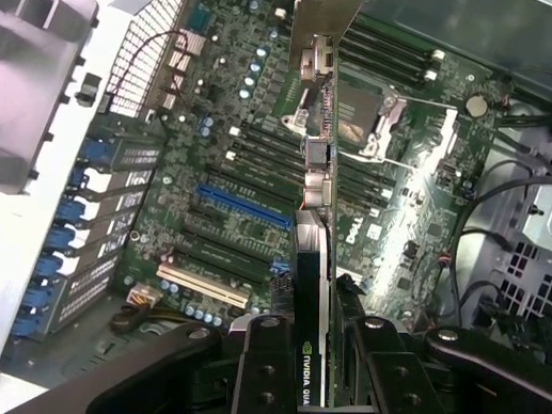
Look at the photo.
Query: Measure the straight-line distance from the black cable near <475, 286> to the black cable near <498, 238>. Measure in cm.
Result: ~5.6 cm
